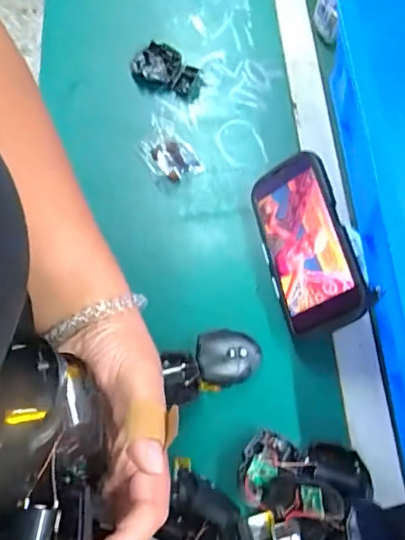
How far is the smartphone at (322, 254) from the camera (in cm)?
46.5
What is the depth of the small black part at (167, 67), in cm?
58.9
